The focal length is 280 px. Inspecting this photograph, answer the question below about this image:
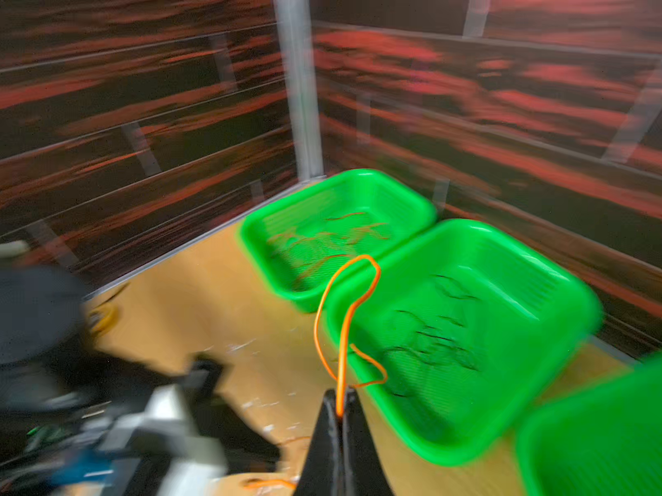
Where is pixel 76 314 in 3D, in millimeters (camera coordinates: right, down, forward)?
(-146, 36, 164)

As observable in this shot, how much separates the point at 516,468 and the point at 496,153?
0.430 m

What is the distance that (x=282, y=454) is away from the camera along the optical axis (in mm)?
235

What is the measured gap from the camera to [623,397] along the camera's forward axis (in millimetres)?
324

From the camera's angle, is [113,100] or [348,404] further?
[113,100]

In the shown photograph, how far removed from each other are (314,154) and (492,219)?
0.561m

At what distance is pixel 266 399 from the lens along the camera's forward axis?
0.441 m

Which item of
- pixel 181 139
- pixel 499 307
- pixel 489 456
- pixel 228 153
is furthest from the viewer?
pixel 228 153

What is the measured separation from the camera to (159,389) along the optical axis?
212 millimetres

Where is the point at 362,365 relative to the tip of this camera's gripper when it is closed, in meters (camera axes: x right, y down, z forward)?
(0.041, 0.095, 0.270)

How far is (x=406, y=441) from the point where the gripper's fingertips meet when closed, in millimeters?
267

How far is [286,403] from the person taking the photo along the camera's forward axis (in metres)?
0.435

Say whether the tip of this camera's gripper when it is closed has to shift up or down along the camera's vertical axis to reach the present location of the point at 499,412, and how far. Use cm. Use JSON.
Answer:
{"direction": "down", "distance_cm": 12.5}

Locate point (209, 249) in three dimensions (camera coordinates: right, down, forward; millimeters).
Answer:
(-298, 3, 692)

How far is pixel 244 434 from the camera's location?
0.222 metres

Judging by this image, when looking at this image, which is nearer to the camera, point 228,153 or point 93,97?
point 93,97

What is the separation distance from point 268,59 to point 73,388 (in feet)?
2.410

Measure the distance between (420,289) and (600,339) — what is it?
310 millimetres

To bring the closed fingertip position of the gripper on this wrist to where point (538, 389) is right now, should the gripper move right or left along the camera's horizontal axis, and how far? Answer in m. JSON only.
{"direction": "right", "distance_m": 0.244}

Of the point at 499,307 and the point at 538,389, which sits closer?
the point at 538,389

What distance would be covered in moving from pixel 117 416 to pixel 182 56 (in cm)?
63.9

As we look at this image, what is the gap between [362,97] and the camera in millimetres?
629

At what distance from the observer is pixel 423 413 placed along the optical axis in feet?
1.322

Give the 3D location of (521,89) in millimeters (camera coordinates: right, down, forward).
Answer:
(275, -215, 391)

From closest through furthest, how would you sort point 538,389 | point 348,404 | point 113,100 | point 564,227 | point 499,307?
point 348,404 → point 538,389 → point 564,227 → point 499,307 → point 113,100

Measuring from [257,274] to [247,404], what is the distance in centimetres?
25.6

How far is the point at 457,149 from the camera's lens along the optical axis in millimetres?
511
